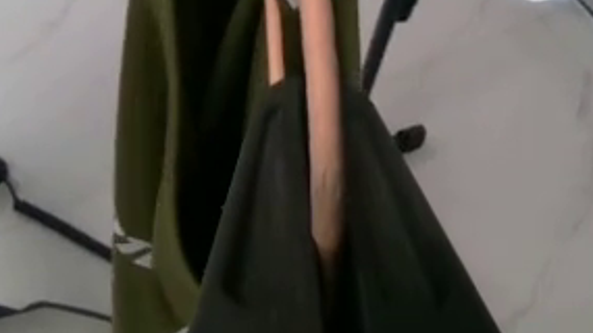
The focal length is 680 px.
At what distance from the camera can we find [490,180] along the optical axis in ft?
4.37

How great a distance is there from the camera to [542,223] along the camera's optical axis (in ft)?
4.26

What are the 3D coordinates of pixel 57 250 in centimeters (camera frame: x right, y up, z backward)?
(-41.5, -14.5, -115.1)

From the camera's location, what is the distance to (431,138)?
53.65 inches

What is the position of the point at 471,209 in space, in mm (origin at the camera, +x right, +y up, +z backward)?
(325, -78, -1296)

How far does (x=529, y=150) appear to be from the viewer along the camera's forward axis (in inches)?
54.02

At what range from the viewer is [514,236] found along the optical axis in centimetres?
128.1

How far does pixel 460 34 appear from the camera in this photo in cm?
149.9

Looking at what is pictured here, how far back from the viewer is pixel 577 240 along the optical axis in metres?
1.29

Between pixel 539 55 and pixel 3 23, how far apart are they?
1158 millimetres

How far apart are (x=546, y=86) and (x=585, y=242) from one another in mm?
350

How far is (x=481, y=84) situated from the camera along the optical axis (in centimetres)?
143.9

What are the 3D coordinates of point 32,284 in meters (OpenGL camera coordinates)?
(-0.445, -0.197, -1.119)

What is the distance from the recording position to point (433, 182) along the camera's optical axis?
131.5cm
